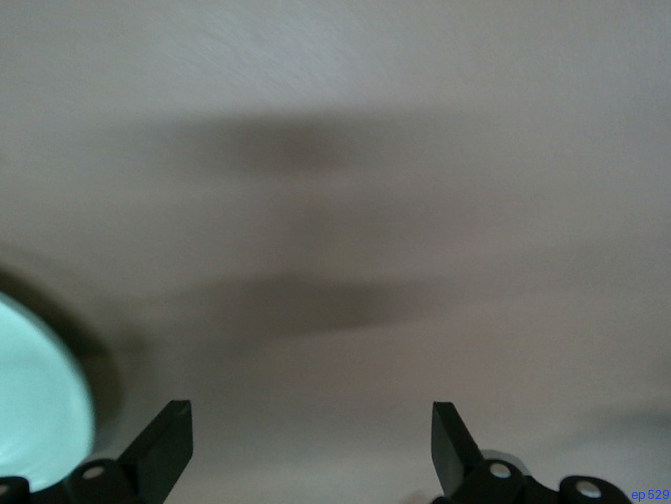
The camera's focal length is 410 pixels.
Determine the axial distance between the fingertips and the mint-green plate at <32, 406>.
3 inches
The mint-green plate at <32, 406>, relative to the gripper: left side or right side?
Left
